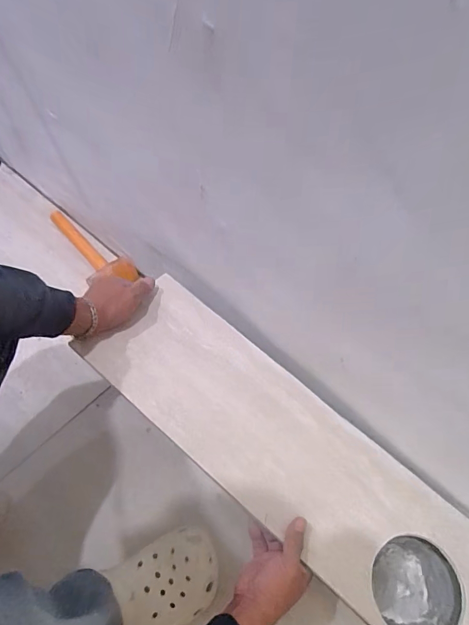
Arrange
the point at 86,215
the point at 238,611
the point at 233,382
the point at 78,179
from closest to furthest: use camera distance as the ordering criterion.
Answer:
the point at 238,611, the point at 233,382, the point at 78,179, the point at 86,215

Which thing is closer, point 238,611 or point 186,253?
point 238,611

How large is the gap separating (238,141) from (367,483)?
449mm

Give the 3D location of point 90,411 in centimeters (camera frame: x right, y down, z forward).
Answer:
(-26.3, 19.2, 68.9)

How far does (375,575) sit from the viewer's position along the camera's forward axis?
51.3cm

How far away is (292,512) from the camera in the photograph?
460 mm

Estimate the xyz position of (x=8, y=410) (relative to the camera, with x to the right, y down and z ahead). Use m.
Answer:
(-0.413, 0.190, 0.688)

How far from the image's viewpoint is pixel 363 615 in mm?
408

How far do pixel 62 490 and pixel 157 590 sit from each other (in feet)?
0.795

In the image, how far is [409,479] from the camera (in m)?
0.519

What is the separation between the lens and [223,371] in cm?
56.6

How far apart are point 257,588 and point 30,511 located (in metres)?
0.395

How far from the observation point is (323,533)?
0.451 meters

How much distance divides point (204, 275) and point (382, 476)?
40.3cm

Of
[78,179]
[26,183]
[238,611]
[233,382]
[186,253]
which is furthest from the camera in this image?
[26,183]

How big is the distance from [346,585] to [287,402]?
24.9 centimetres

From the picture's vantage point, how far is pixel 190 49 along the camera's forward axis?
1.252ft

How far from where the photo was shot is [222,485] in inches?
18.74

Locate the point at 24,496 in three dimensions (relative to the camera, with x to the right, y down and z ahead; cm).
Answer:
(-33.6, 30.3, 57.7)

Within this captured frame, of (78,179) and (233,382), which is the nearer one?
(233,382)

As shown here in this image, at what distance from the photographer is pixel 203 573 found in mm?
454

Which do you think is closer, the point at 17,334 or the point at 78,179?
the point at 17,334

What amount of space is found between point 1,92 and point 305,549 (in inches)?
36.40
